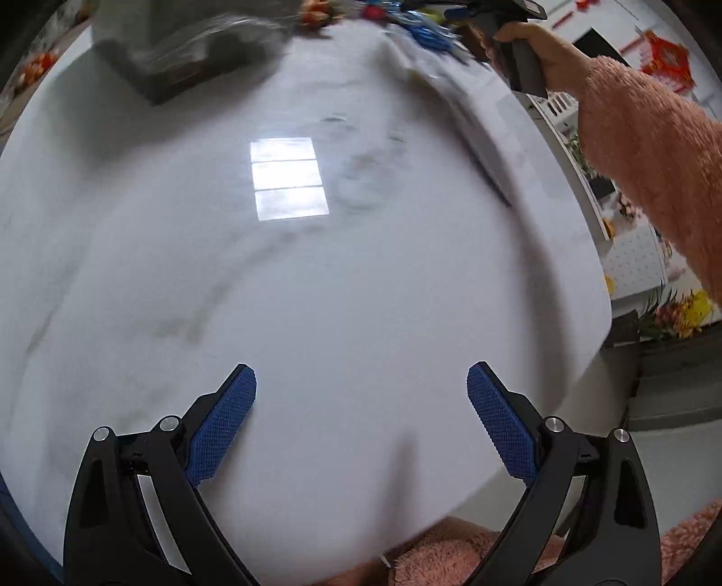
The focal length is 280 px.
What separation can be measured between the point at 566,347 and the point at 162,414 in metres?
0.353

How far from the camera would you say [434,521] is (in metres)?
0.137

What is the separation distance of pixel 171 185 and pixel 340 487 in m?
0.190

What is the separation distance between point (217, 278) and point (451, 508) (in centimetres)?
20.9

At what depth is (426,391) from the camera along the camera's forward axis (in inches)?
6.19

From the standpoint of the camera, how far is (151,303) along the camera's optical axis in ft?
0.347

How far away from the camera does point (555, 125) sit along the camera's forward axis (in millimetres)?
1693

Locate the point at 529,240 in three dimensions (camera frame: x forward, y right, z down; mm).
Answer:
(249, 174, -55)

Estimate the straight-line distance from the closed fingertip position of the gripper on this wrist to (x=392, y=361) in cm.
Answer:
2.8

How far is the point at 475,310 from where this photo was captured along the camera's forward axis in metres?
0.189

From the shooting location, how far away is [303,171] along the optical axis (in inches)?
6.17

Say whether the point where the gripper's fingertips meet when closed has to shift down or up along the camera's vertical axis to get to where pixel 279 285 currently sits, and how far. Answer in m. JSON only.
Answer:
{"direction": "up", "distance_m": 0.039}

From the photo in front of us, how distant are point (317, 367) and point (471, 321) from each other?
113mm

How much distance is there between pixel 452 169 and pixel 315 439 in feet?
0.759

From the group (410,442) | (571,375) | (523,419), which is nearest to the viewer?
(523,419)

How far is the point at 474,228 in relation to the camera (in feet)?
0.691

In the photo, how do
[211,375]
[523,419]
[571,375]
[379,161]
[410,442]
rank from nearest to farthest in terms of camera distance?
[523,419] → [211,375] → [410,442] → [379,161] → [571,375]

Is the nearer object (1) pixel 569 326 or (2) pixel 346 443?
(2) pixel 346 443

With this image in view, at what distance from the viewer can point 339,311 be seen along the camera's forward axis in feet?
0.480

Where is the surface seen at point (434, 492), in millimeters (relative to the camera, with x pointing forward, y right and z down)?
(143, 47, 131)

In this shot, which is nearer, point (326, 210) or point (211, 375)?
point (211, 375)

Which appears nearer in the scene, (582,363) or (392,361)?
(392,361)

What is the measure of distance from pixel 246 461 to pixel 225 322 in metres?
0.069

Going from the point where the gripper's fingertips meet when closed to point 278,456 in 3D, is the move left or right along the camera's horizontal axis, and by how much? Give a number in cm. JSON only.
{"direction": "left", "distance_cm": 4.1}

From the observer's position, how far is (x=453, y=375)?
168 millimetres

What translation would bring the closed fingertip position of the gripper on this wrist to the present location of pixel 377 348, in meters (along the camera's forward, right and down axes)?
(0.020, 0.009, -0.004)

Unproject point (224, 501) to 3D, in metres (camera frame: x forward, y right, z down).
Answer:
(0.096, -0.069, 0.104)
